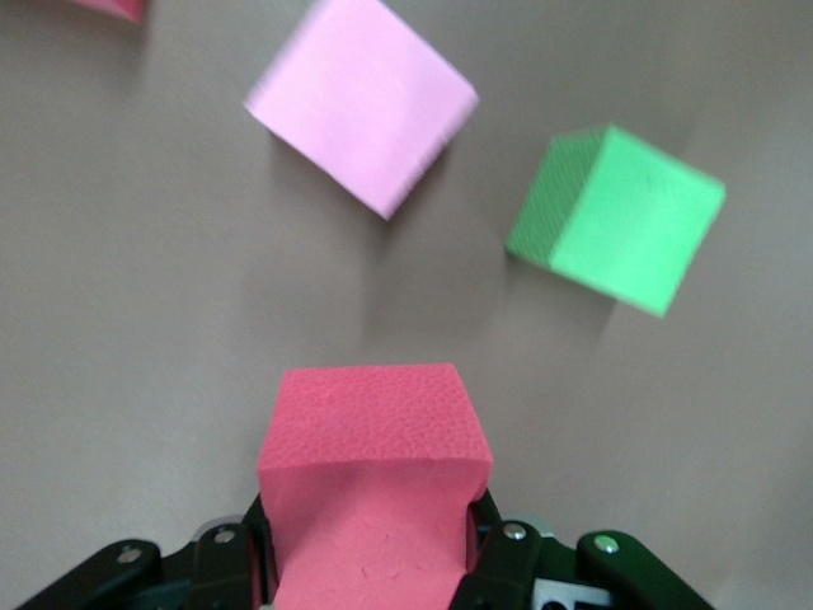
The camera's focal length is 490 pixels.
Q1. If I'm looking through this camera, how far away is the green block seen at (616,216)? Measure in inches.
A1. roughly 8.0 in

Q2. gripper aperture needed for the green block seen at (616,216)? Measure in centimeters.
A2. roughly 8.2 cm

